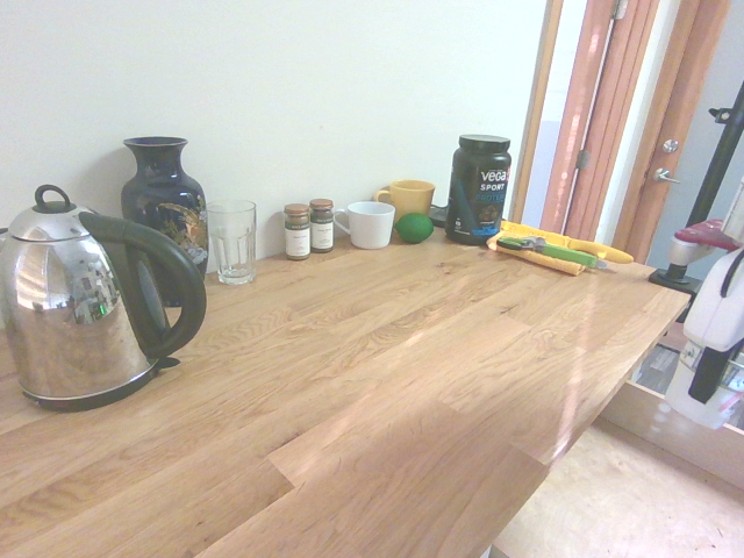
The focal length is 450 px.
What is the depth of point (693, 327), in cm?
38.0
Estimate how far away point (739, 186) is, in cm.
39.9
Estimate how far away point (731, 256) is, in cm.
36.3
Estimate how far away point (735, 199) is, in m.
0.40
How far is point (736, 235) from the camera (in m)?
0.40
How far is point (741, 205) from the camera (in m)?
0.39
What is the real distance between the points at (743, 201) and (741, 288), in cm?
9.0
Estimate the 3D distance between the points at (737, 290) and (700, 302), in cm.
2.7
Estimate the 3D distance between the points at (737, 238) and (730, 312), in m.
0.08
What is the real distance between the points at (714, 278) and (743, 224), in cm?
6.7
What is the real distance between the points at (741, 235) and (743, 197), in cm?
3.3
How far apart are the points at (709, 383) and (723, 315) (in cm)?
13.8
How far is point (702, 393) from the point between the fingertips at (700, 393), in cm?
1.0
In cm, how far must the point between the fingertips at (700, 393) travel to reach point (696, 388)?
1.1
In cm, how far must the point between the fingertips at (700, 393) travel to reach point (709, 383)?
2.5
